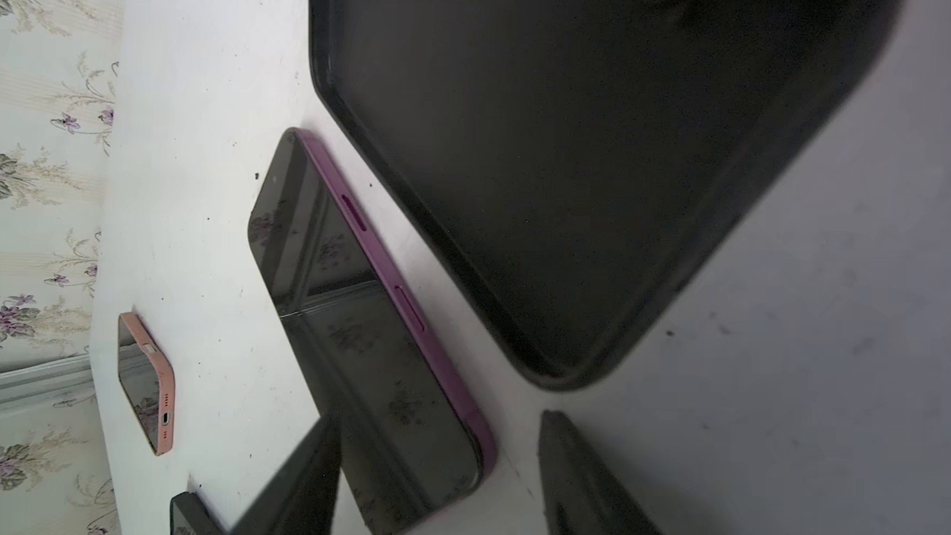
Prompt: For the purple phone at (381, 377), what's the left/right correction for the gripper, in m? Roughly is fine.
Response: Best guess: 0.02 metres left.

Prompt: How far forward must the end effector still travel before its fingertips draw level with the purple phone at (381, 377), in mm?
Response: Something like 33 millimetres.

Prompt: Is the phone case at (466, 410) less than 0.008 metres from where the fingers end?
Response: No

